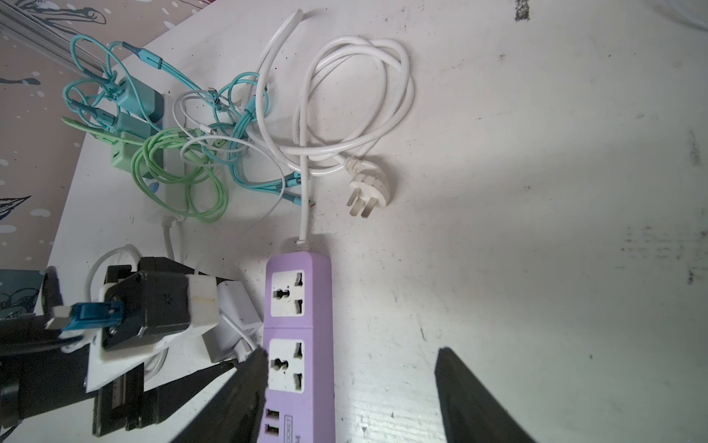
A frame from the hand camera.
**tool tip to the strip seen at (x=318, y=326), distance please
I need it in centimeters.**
10.9 cm.

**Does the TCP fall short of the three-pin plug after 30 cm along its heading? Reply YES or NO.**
NO.

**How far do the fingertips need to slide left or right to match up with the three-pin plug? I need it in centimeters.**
Right 1.4 cm.

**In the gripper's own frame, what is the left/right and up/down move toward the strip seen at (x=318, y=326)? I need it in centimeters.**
Left 2.5 cm, down 7.2 cm.

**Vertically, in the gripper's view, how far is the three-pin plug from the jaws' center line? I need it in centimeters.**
Up 1.9 cm.

